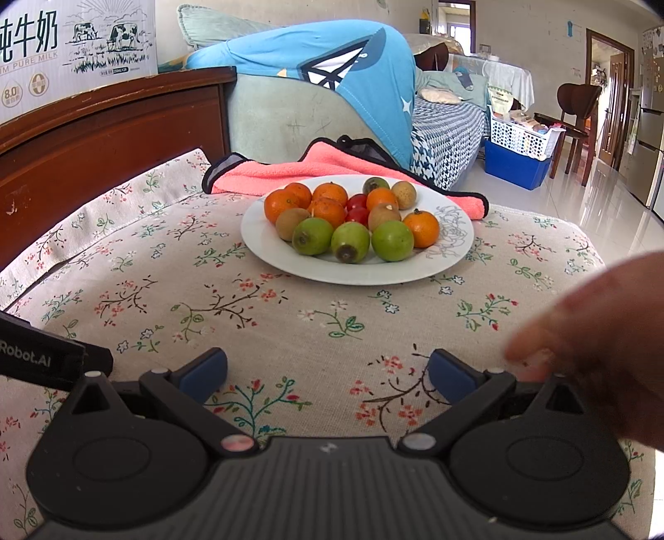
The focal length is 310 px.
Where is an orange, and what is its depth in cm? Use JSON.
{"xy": [425, 227], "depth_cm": 22.4}
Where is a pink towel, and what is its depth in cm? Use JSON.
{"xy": [247, 177], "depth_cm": 35.9}
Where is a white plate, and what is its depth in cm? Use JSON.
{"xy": [261, 239], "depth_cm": 24.1}
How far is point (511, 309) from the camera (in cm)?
18.8
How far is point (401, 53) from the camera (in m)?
0.316
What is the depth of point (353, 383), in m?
0.146
